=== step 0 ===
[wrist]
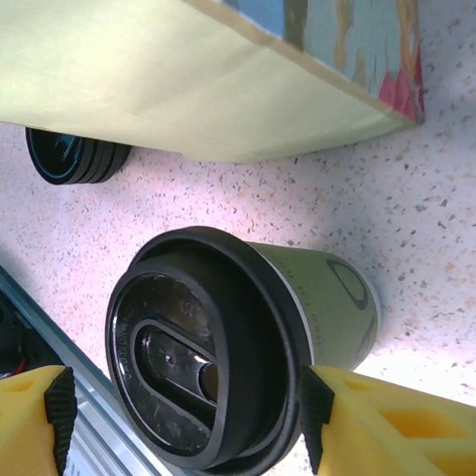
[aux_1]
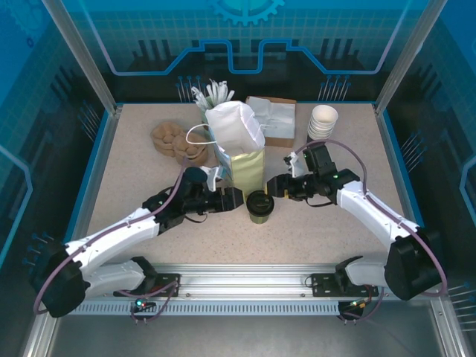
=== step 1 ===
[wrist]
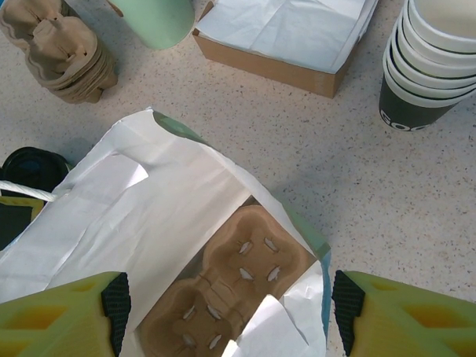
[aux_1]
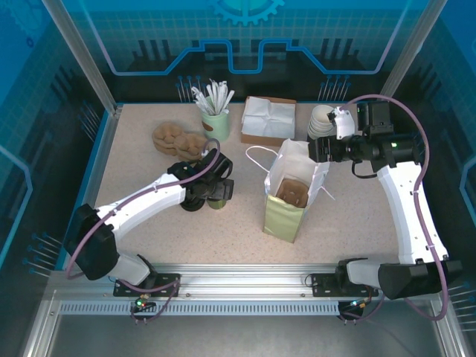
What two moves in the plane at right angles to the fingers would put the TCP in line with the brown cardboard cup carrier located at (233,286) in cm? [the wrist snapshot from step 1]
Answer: 0.7 to the right / 21.0 down
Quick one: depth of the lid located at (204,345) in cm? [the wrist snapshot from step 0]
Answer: 12.1
